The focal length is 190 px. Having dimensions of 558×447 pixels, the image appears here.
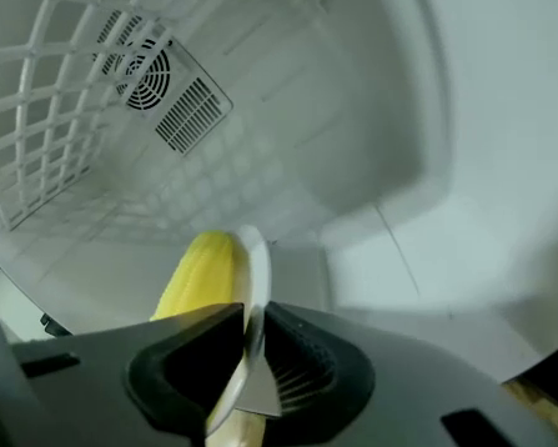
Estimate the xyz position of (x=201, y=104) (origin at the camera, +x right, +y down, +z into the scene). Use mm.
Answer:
(-80, -127, 168)

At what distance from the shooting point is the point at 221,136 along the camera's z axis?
19.0 centimetres

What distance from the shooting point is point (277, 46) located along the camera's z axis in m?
0.131

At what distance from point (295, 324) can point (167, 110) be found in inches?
9.27

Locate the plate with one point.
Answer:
(257, 270)

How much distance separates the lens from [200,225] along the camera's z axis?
0.893 ft

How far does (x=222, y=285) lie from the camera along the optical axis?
0.425 ft

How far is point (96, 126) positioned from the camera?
17.3 cm

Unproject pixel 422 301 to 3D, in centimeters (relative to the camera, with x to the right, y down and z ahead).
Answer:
(8.7, 4.7, 9.7)

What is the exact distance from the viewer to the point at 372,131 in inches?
6.29

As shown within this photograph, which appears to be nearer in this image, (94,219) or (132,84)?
(132,84)

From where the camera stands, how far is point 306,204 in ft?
0.729

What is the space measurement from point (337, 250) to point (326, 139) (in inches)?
4.30

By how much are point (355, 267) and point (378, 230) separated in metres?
0.039

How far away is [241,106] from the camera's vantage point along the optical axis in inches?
6.64

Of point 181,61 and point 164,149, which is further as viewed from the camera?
point 164,149

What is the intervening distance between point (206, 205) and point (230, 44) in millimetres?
194

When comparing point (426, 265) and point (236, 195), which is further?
point (236, 195)
